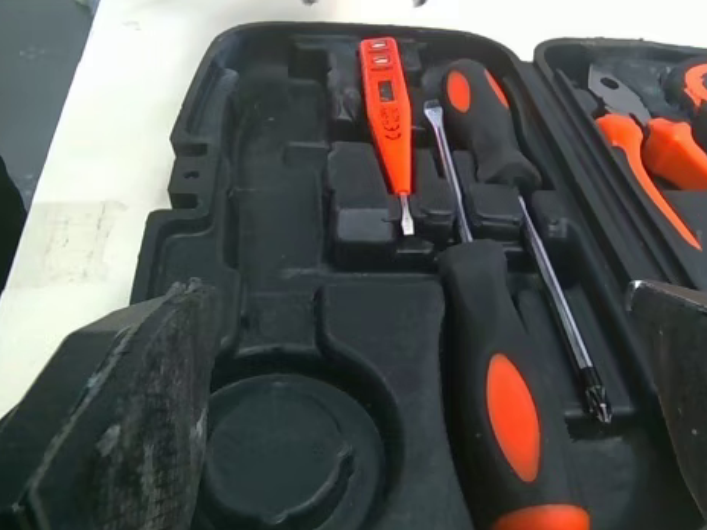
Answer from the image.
<question>The spot at pixel column 480, row 160 — depth? Measure in cm. Number only.</question>
<answer>22.8</answer>
<question>The spot at pixel column 156, row 192 — depth? Measure in cm. Number only.</question>
<answer>23.6</answer>
<question>The spot at pixel column 122, row 413 — depth? Measure in cm. Number only.</question>
<answer>6.5</answer>
